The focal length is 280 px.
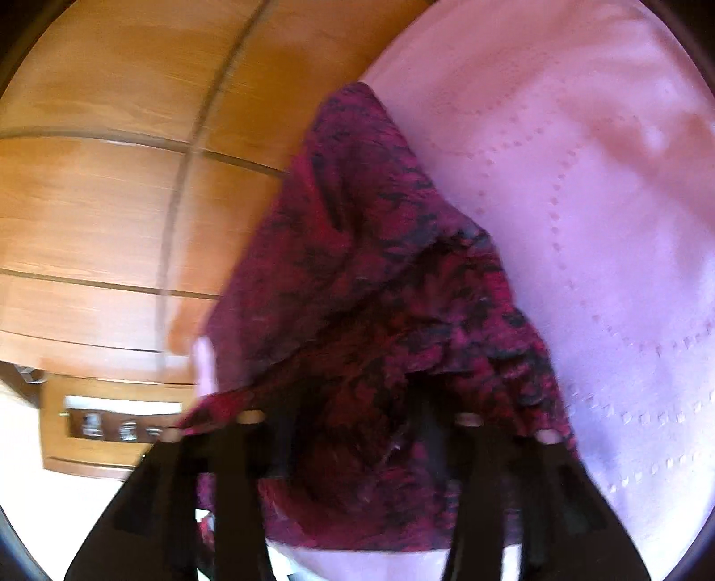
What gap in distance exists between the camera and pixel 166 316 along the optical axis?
27.80 inches

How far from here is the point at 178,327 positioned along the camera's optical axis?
77.0 centimetres

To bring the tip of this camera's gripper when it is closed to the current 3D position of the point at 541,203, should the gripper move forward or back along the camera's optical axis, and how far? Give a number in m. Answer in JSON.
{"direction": "back", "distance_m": 0.023}

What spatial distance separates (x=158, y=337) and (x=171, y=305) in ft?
0.69

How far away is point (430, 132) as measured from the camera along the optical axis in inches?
6.67

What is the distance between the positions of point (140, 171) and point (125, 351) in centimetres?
77.9

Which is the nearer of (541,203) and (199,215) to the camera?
(541,203)

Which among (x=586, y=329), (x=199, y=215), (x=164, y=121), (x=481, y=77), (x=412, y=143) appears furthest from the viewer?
(x=199, y=215)

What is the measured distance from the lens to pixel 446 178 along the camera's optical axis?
157 millimetres

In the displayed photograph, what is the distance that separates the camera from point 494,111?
12.5cm

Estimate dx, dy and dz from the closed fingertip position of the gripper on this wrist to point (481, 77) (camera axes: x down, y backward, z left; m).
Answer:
(-0.187, -0.002, -0.082)

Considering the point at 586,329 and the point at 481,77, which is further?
the point at 481,77

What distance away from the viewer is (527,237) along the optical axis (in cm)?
11.3

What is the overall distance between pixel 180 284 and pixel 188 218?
0.760 feet

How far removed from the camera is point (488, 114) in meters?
0.13

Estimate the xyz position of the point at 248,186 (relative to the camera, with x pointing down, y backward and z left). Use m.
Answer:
(-0.216, -0.477, 0.215)

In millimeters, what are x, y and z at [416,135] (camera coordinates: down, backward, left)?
(-123, -182, -42)

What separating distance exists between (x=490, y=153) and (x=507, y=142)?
0.041ft

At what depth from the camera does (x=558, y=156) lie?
96 mm

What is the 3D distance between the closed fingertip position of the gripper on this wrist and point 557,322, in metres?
0.09

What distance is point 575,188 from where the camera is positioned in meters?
0.09

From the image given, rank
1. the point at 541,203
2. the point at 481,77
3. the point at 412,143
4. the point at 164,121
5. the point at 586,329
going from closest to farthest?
the point at 586,329 < the point at 541,203 < the point at 481,77 < the point at 412,143 < the point at 164,121

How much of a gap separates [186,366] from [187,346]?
0.584ft

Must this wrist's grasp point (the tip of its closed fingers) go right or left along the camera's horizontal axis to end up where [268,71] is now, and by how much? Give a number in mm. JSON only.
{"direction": "left", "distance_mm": 141}

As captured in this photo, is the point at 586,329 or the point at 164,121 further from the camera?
the point at 164,121

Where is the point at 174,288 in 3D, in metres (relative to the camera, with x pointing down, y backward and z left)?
(-0.028, -0.636, 0.503)

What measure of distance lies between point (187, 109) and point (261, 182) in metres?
0.21
